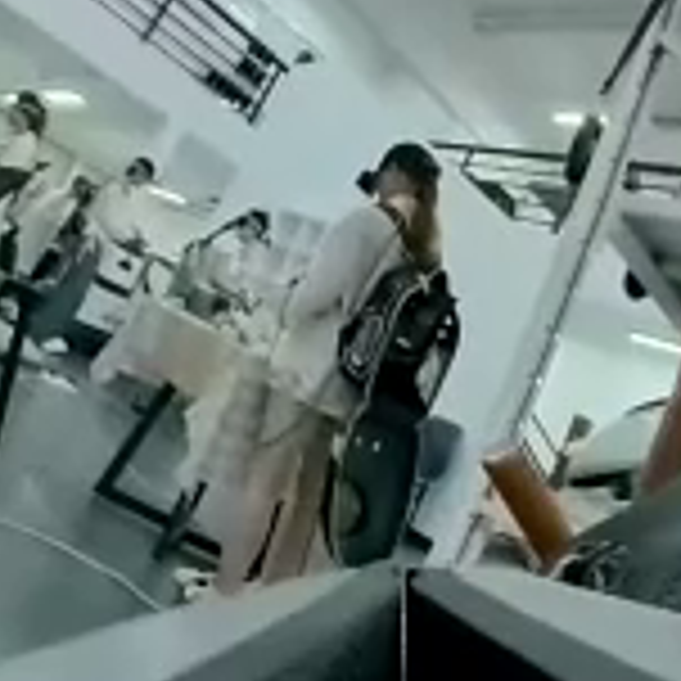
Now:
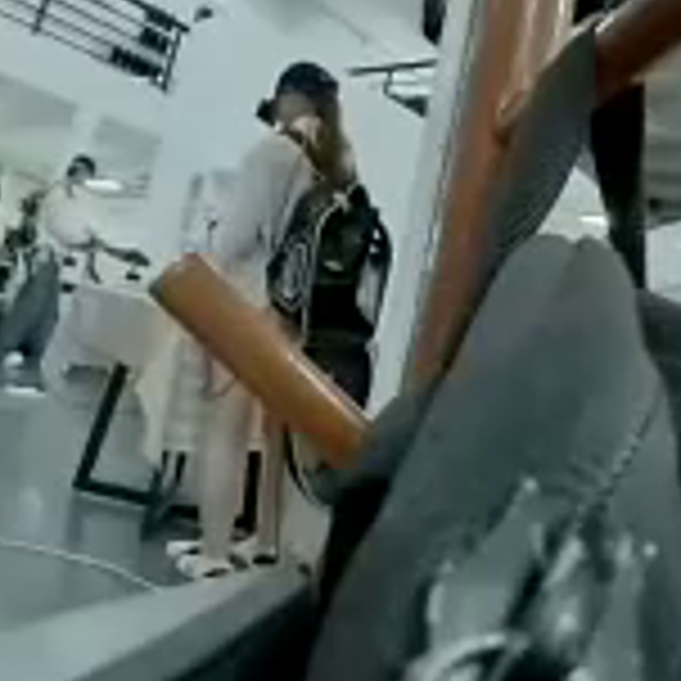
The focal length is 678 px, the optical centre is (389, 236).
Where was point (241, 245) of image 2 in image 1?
[319, 305]
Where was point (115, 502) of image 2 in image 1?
[133, 516]
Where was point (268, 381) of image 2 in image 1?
[550, 542]
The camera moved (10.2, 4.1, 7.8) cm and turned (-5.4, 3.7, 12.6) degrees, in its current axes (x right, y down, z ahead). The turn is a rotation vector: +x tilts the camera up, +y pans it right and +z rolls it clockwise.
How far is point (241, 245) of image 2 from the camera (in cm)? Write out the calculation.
In image 1: (319, 305)
Lens distortion: small
Without the rotation = (319, 305) rotated by (5.4, -3.7, -12.6) degrees = (285, 260)
Parallax in x = 285 - 241 = 44 px
Pixels from centre = 285 - 389 = -104 px
Depth = (focal length · move right - pixels from centre · move ahead) / parallax = (678 · 10.2 - (-104) · 7.8) / 44 = (6915.6 - (-811.2)) / 44 = 7726.8 / 44 = 175.6 cm
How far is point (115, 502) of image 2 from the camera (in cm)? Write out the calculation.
In image 1: (133, 516)
Lens distortion: too large to triangulate
Estimated depth ≈ 221.9 cm
